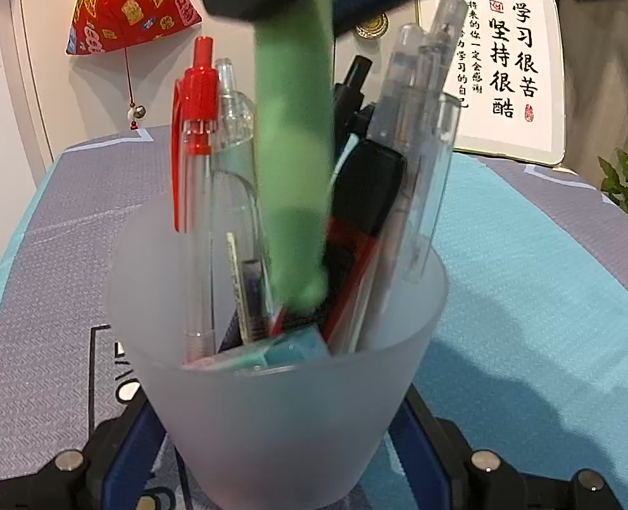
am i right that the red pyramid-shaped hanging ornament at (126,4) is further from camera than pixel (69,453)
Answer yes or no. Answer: yes
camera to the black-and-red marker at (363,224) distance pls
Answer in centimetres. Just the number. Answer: 7.9
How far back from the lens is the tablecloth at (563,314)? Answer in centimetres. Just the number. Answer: 20.4
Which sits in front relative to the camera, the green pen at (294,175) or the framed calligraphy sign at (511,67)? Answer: green pen
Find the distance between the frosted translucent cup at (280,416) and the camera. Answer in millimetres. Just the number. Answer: 69
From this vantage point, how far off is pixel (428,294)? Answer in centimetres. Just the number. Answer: 8.4
